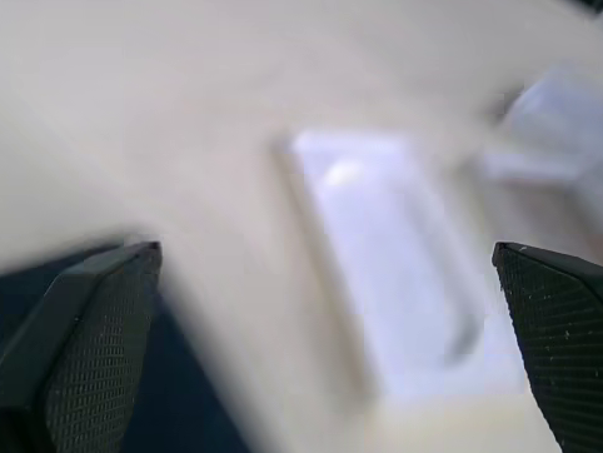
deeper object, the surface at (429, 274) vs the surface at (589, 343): surface at (429, 274)
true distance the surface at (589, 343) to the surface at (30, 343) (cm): 8
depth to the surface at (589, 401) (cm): 7
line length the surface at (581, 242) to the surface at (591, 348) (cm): 28
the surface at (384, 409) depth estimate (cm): 20
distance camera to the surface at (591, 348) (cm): 7
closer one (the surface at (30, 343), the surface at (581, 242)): surface at (30, 343)
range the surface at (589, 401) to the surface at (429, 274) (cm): 19
